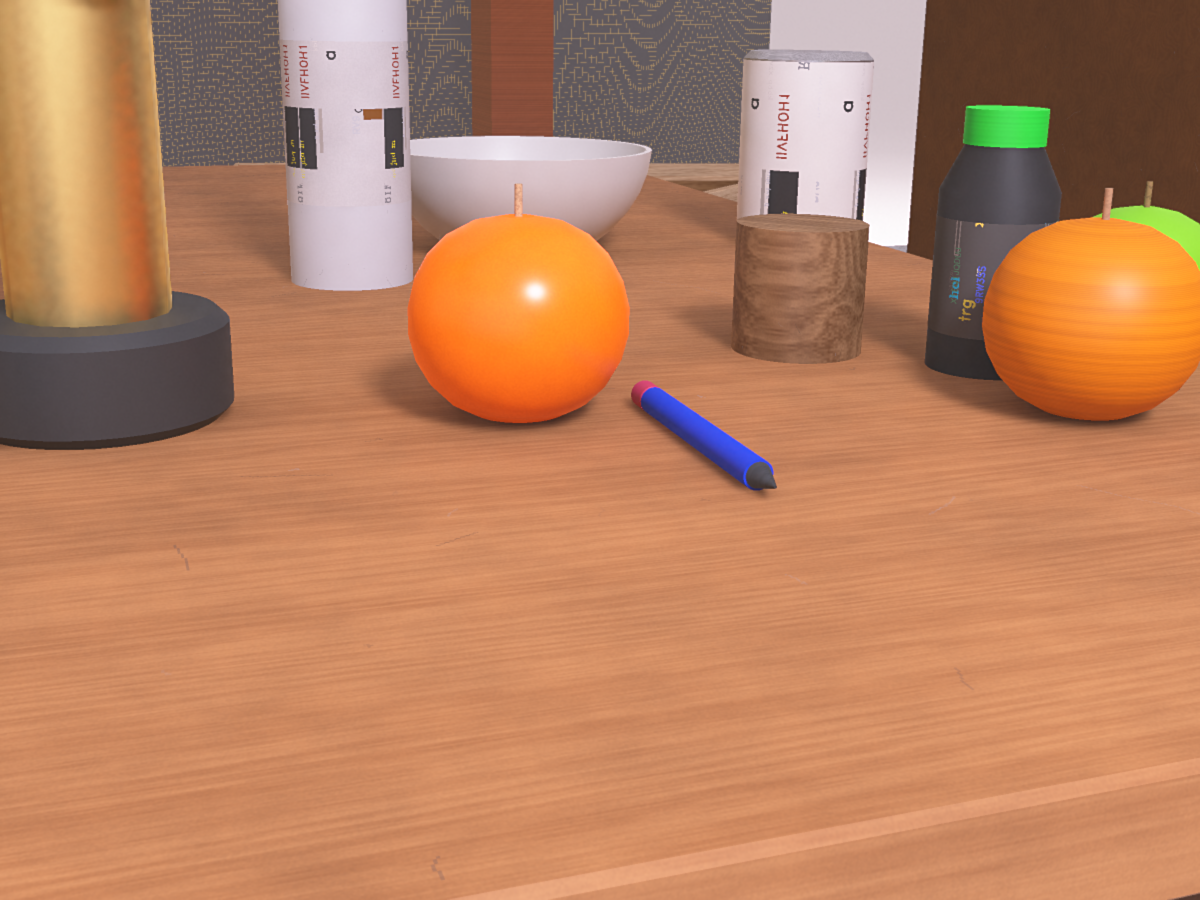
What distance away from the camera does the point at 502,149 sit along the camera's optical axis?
856 mm

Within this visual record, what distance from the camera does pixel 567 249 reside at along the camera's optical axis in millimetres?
440

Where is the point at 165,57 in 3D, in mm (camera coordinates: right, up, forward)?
(-1035, 935, 3391)

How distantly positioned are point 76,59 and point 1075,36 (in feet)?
3.23

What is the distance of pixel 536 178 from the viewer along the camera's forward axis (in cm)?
72.3

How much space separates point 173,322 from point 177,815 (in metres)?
0.24

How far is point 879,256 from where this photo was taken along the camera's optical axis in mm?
804

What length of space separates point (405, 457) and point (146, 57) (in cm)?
14.5

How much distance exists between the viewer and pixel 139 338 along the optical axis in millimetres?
429

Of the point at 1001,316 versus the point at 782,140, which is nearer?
the point at 1001,316

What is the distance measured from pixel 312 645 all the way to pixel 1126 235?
29.6 cm

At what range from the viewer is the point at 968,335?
0.53 metres

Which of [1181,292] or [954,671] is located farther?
[1181,292]

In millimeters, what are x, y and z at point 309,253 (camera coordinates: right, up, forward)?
(-139, 94, 682)

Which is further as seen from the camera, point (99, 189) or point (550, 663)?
point (99, 189)

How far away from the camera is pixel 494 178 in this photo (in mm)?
722

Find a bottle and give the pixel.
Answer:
[984, 227]

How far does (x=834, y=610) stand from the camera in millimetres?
324

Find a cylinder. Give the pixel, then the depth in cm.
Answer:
(799, 287), 54.4 cm
